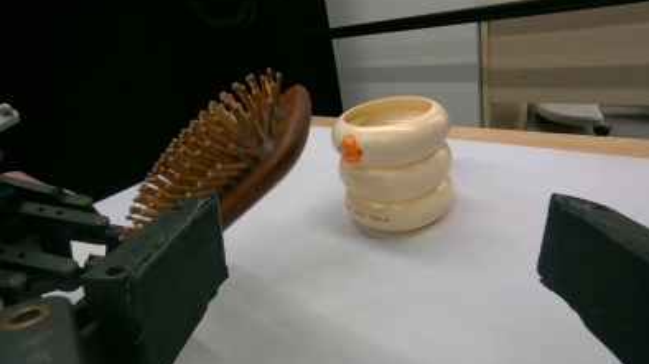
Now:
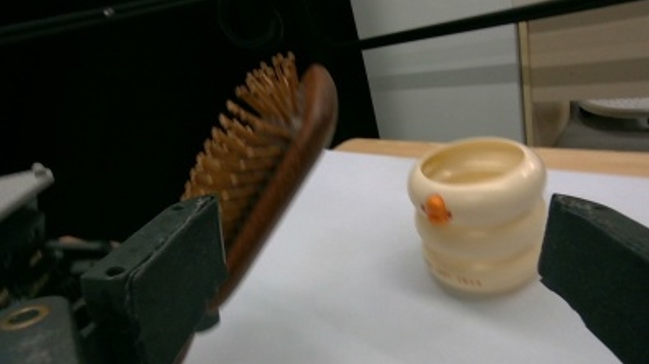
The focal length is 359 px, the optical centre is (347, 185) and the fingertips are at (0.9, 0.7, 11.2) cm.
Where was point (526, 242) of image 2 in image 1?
[430, 182]
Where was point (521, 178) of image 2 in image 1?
[426, 124]
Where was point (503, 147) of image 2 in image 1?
[417, 102]
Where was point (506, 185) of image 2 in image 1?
[411, 128]
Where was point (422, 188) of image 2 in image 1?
[340, 131]
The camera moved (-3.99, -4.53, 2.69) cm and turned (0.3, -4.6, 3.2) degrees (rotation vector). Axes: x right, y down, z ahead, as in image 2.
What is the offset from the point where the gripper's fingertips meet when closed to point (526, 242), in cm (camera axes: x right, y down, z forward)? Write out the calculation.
Same point in image 1: (430, 182)
Lens distortion: small
With the camera's turn undone = (430, 182) rotated by (-0.3, 4.6, -3.2) degrees = (461, 178)
Disparity in x = 461 - 526 = -65 px
Pixels from centre = 461 - 347 = 114 px
Depth = (focal length * move right - pixels from centre * move ahead) / disparity = (359 * (-3.99) - 114 * 2.69) / (-65) = (-1432.41 - 306.66) / (-65) = -1739.07 / (-65) = 26.8 cm
Right of the camera = (x - centre x) * depth / focal length = (526 - 347) * 26.8 / 359 = 13.4 cm
Down from the camera = (y - centre y) * depth / focal length = (242 - 185) * 26.8 / 359 = 4.3 cm
Offset = (right, down, depth) - fingertips = (13.4, 4.3, 26.8) - (0.9, 0.7, 11.2) = (12.5, 3.6, 15.6) cm
If I closed now, would that point be between the fingertips? no
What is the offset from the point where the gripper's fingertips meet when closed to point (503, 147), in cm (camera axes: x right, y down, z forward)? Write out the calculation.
Same point in image 1: (417, 102)
Lens distortion: small
With the camera's turn undone = (417, 102) rotated by (-0.3, 4.6, -3.2) degrees = (443, 98)
Disparity in x = 443 - 503 = -60 px
Pixels from centre = 443 - 347 = 96 px
Depth = (focal length * move right - pixels from centre * move ahead) / disparity = (359 * (-3.99) - 96 * 2.69) / (-60) = (-1432.41 - 258.24) / (-60) = -1690.65 / (-60) = 28.2 cm
Right of the camera = (x - centre x) * depth / focal length = (503 - 347) * 28.2 / 359 = 12.3 cm
Down from the camera = (y - centre y) * depth / focal length = (147 - 185) * 28.2 / 359 = -3.0 cm
Offset = (right, down, depth) - fingertips = (12.3, -3.0, 28.2) - (0.9, 0.7, 11.2) = (11.4, -3.7, 17.0) cm
If I closed now, would that point be between the fingertips? no
